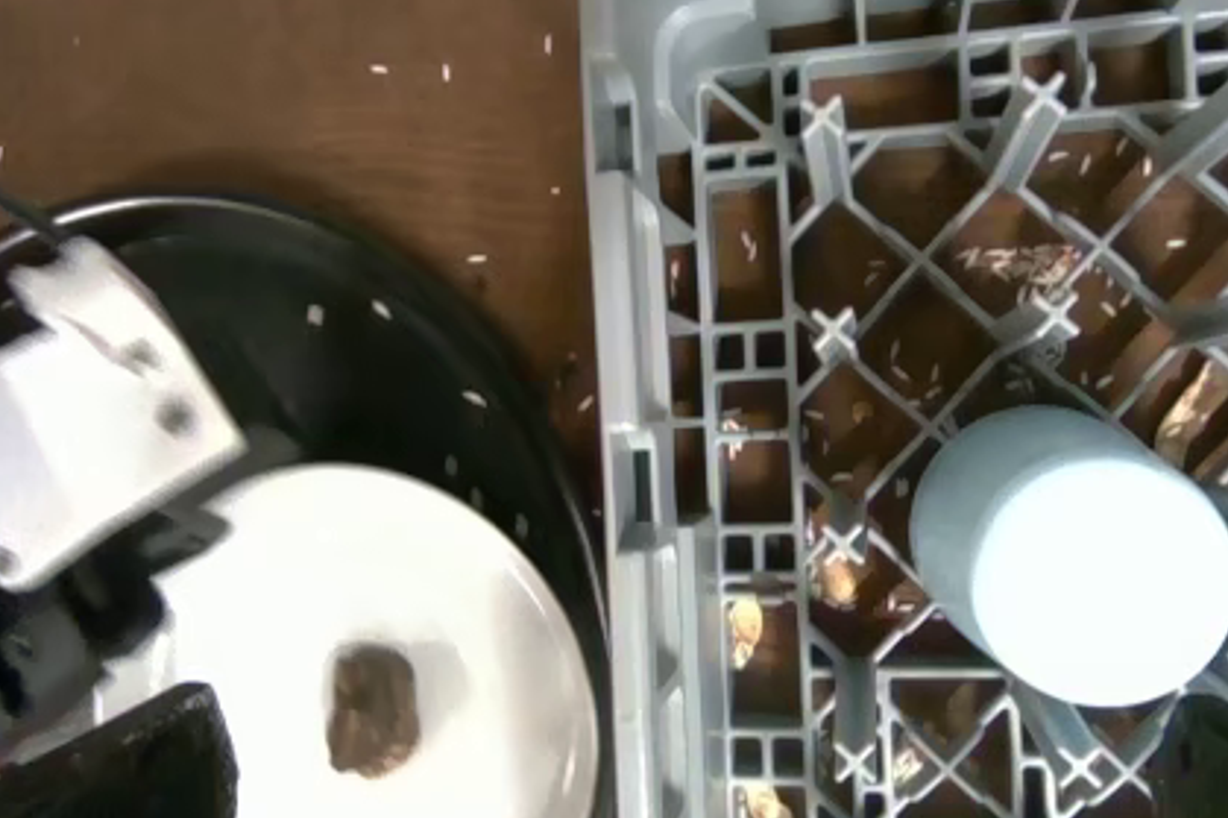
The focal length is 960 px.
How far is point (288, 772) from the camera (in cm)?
35.9
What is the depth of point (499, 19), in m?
0.355
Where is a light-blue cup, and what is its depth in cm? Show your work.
Location: (1071, 538)
Opposite edges: (1000, 662), (1148, 451)
Apparent size = √((1148 − 1000)² + (662 − 451)²) = 258 px
True size ≈ 5.7 cm
Distance = focal length × true size ÷ apparent size = 960 × 5.7 ÷ 258 = 21.2 cm
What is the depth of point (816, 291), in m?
0.323
